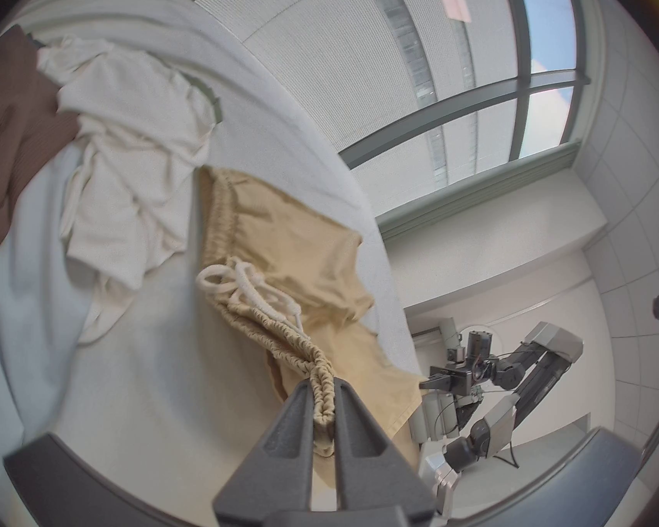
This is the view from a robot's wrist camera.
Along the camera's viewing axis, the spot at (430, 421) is 1.7 metres out.
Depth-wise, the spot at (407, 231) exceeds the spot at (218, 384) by 1.9 metres.
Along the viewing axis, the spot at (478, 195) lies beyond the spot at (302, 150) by 1.1 metres.
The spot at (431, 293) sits 1.9 metres from the camera.
